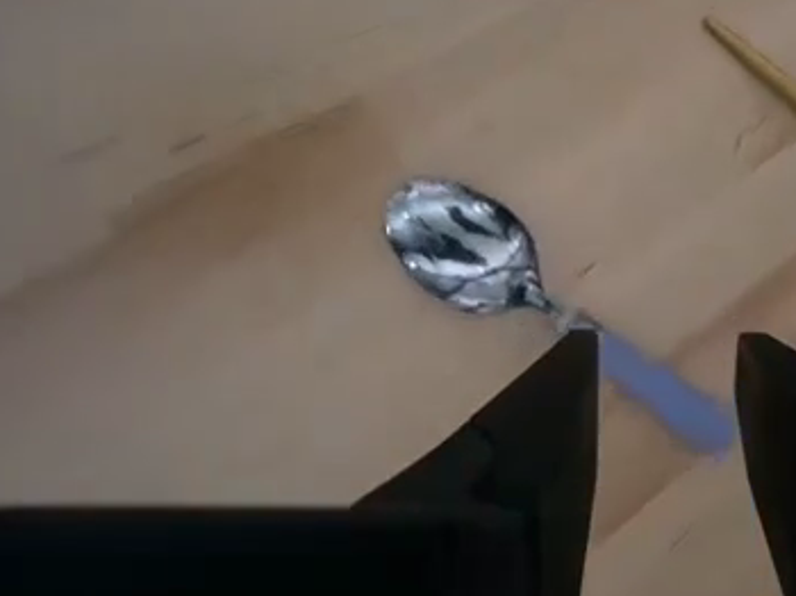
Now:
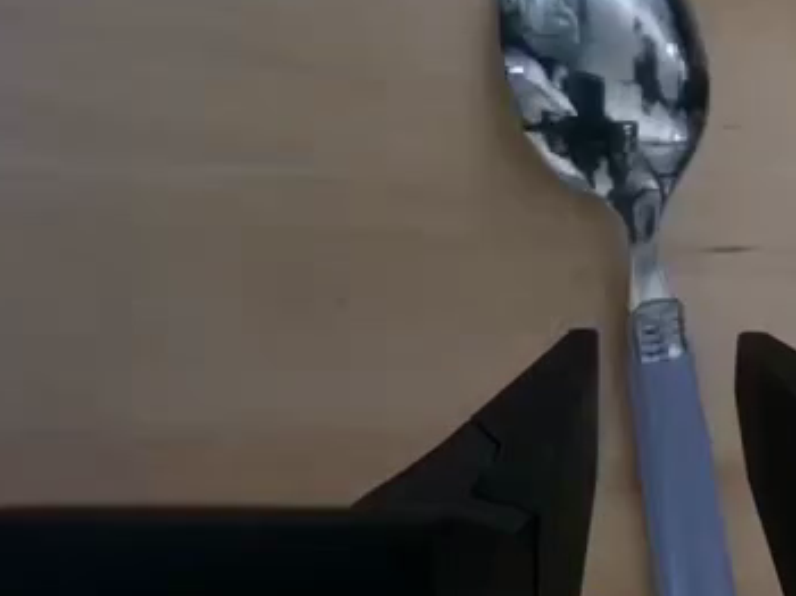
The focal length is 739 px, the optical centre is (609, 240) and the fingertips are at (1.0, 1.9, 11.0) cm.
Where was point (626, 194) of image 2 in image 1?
[516, 293]
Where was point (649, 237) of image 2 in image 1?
[550, 304]
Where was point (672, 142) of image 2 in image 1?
[516, 249]
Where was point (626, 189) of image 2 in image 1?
[514, 291]
